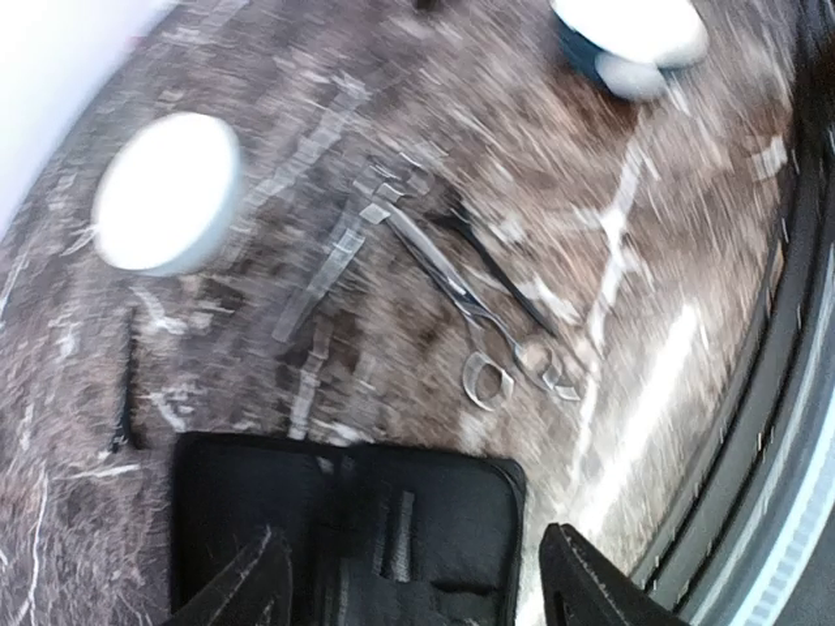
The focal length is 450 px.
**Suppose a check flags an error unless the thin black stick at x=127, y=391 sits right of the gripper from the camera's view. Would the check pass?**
No

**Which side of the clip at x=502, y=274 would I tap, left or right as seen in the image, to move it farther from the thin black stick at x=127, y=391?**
Left

